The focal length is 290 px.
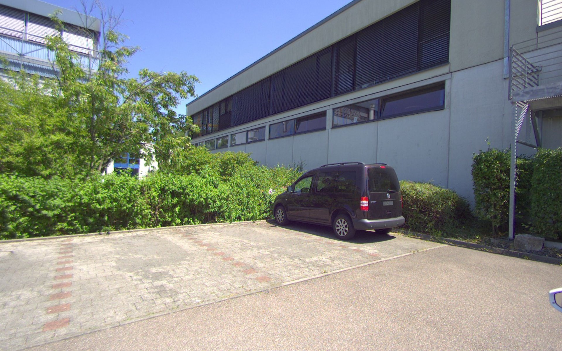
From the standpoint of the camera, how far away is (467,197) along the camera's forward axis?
9170mm

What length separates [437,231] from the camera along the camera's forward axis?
727 cm

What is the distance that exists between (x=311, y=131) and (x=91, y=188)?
10580mm

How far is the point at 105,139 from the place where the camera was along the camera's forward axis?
9.38m

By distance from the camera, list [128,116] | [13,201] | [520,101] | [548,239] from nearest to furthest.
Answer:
[548,239]
[13,201]
[520,101]
[128,116]

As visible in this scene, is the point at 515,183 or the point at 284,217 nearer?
the point at 515,183

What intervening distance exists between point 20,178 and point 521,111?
12844 mm

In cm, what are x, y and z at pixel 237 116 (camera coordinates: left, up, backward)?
(353, 460, -2250)

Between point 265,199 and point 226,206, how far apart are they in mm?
1617

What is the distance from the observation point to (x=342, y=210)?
23.9 ft

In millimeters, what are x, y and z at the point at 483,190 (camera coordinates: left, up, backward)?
(-4930, -304, -7097)

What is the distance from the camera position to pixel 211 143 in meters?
28.6

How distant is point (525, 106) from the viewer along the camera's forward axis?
7.04m

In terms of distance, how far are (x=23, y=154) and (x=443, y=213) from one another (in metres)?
10.6

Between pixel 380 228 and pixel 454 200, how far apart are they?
7.46ft

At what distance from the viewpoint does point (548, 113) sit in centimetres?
761

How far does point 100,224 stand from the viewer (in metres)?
7.29

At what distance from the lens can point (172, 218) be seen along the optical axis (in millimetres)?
8315

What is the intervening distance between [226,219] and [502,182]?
756 cm

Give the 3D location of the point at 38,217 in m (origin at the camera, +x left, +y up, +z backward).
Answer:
(5.62, -0.89, -6.63)

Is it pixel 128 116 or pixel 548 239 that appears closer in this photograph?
pixel 548 239

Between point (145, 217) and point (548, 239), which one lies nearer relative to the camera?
point (548, 239)

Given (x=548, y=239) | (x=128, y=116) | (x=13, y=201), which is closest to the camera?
(x=548, y=239)
